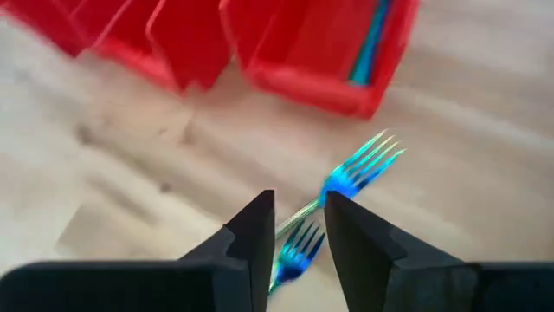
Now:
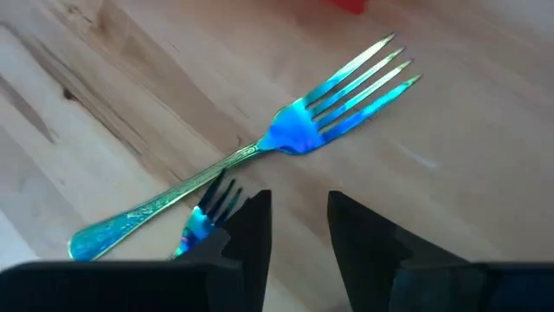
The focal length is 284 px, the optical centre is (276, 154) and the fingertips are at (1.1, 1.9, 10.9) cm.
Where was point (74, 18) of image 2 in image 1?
[164, 137]
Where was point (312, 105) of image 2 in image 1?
[347, 169]
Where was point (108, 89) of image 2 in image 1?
[199, 180]
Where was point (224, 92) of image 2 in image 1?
[286, 171]
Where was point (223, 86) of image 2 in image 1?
[285, 168]
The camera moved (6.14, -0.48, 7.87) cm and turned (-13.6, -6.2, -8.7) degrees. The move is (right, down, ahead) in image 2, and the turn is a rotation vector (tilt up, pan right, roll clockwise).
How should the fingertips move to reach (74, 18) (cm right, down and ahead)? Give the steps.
Match in image 1: (164, 137)
Lens distortion: small
Corrected for the turn = (164, 137) rotated by (13.6, 6.2, 8.7) degrees = (203, 54)
Disparity in x = 203 − 74 = 129 px
Pixels from centre = 203 − 276 = -73 px
Depth = (focal length × move right − pixels from centre × move ahead) ÷ disparity = (284 × 6.14 − (-73) × 7.87) ÷ 129 = (1743.76 − (-574.51)) ÷ 129 = 2318.27 ÷ 129 = 18.0 cm
Right of the camera = (x − centre x) × depth ÷ focal length = (74 − 276) × 18.0 ÷ 284 = -12.8 cm
Down from the camera = (y − centre y) × depth ÷ focal length = (18 − 154) × 18.0 ÷ 284 = -8.6 cm
From the fingertips = (right, down, depth) − fingertips = (-12.8, -8.6, 18.0) − (1.1, 1.9, 10.9) = (-13.9, -10.5, 7.1) cm
Between the fingers? no
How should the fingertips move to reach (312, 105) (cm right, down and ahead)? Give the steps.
Match in image 1: (347, 169)
Lens distortion: small
Corrected for the turn = (347, 169) rotated by (13.6, 6.2, 8.7) degrees = (384, 114)
Disparity in x = 384 − 312 = 72 px
Pixels from centre = 384 − 276 = 108 px
Depth = (focal length × move right − pixels from centre × move ahead) ÷ disparity = (284 × 6.14 − 108 × 7.87) ÷ 72 = (1743.76 − 849.96) ÷ 72 = 893.8 ÷ 72 = 12.4 cm
Right of the camera = (x − centre x) × depth ÷ focal length = (312 − 276) × 12.4 ÷ 284 = 1.6 cm
Down from the camera = (y − centre y) × depth ÷ focal length = (105 − 154) × 12.4 ÷ 284 = -2.1 cm
From the fingertips = (right, down, depth) − fingertips = (1.6, -2.1, 12.4) − (1.1, 1.9, 10.9) = (0.5, -4.0, 1.5) cm
Between the fingers? no
